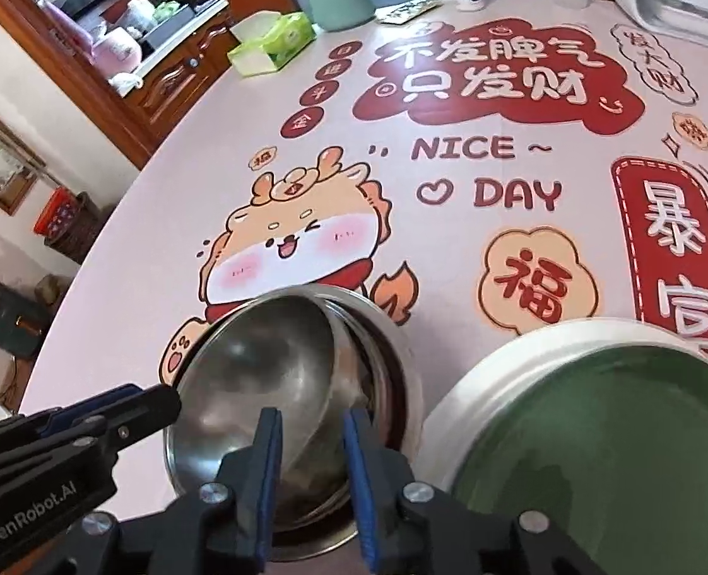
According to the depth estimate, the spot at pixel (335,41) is 567 millimetres from the camera.
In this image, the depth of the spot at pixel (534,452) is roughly 151 millimetres.
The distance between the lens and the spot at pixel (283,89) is 512 millimetres.
